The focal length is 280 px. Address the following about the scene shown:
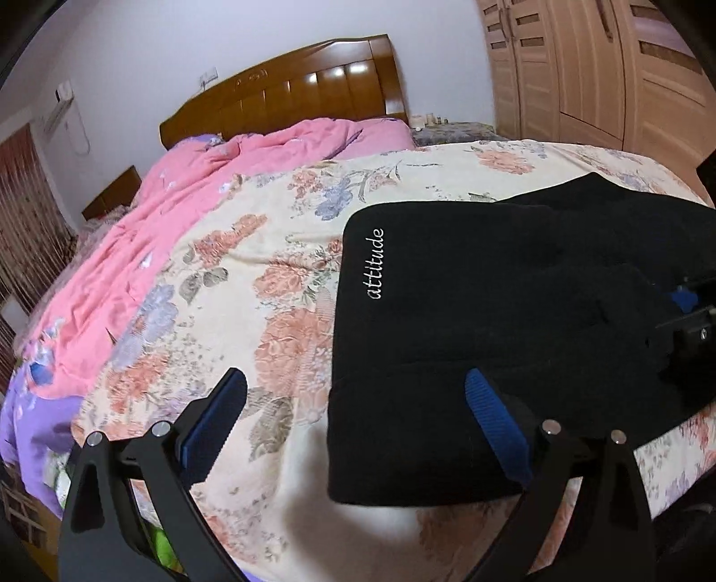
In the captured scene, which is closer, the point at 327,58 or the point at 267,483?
the point at 267,483

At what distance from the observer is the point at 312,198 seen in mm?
419

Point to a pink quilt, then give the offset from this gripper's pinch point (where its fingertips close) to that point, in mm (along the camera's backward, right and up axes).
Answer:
[188,215], offset (-533, -485, 264)

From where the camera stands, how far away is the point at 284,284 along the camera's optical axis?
0.268 metres

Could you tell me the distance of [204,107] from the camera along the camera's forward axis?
4.565 ft

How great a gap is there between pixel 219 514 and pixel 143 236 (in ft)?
2.878

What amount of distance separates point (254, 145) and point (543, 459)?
4.933 ft

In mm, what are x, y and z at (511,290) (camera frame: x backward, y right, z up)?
(-141, 88, 3)

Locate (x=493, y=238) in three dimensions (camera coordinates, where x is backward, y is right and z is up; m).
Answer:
(-0.165, 0.090, 0.037)

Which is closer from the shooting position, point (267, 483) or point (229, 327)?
point (267, 483)

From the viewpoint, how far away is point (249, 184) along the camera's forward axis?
0.516 metres

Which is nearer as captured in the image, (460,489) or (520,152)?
(460,489)

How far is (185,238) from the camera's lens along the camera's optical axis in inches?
15.79

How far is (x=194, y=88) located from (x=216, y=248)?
201.9 cm

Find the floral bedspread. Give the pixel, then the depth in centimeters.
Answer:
(251, 278), 29.1 centimeters

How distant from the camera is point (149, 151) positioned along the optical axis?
1.670m

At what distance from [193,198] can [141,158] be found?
1956mm

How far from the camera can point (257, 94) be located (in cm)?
133.3

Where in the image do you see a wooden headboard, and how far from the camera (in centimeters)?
(304,90), 130.7 centimeters

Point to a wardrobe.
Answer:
[603,67]

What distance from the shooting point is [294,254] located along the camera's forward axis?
0.300 m
